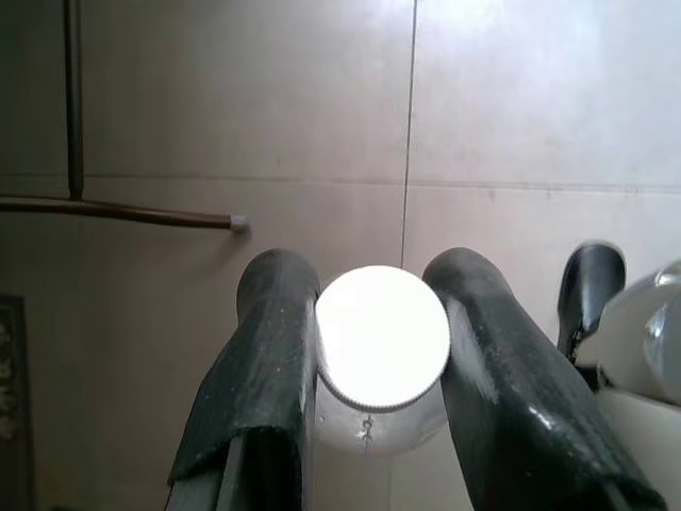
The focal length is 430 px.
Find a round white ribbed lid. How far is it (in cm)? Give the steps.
Pixel: (384, 327)
Endpoints: (380, 267), (386, 408)
Span in the image = √((386 − 380)² + (408 − 267)²) = 141 px
Real span ≈ 2.8 cm
Distance = focal length × real span ÷ span in the image = 430 × 2.8 ÷ 141 = 8.5 cm
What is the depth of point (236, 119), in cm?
67.6
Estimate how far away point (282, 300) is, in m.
0.083
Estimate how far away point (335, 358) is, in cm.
8.3
